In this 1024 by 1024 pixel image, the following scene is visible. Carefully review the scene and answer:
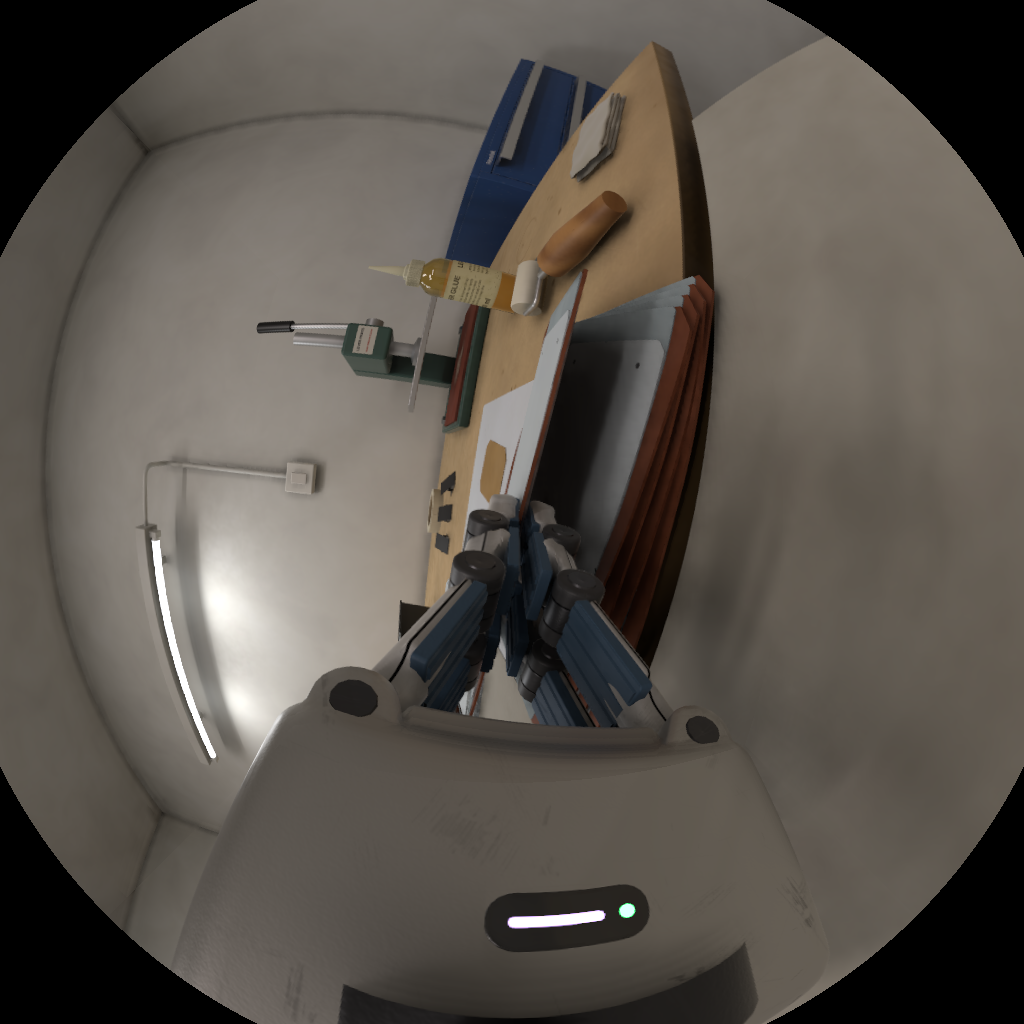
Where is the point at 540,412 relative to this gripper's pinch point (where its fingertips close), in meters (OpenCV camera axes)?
(0.012, -0.065, -0.004)

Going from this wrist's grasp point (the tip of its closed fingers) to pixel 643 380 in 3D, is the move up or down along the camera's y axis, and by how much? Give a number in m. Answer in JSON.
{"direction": "up", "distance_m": 0.079}

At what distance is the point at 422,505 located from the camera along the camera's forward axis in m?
1.000

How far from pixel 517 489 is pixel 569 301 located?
9.5 cm

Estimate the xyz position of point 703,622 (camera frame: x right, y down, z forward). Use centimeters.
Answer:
(7.2, 4.2, 11.2)

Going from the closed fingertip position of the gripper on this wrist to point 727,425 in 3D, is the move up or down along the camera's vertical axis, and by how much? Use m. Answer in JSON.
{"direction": "up", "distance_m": 0.055}

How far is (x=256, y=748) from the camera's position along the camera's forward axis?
3.075ft

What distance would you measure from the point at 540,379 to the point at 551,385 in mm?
55

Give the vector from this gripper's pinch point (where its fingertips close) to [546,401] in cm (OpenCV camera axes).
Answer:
(1.4, -6.5, -1.7)

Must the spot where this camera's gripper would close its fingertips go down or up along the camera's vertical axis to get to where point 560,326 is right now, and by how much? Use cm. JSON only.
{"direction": "up", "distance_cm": 10.2}

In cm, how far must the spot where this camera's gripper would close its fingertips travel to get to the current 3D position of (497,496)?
2.9

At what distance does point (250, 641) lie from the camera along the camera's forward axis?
889mm

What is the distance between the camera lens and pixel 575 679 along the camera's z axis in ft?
0.268

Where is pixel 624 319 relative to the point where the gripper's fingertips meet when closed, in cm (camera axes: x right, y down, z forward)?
(5.8, -12.0, 0.4)

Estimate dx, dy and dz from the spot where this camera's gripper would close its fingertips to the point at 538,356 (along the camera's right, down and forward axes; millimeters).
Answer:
(25, -168, 153)

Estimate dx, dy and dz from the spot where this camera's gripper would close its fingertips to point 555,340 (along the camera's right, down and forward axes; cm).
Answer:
(2.0, -9.9, -0.5)

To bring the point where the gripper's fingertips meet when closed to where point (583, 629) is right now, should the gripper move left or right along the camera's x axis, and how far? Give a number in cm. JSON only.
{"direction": "right", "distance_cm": 1.8}

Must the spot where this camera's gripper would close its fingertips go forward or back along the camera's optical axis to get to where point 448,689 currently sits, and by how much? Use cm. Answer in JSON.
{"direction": "back", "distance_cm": 6.4}

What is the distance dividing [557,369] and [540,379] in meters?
0.066

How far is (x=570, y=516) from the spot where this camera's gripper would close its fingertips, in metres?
0.056
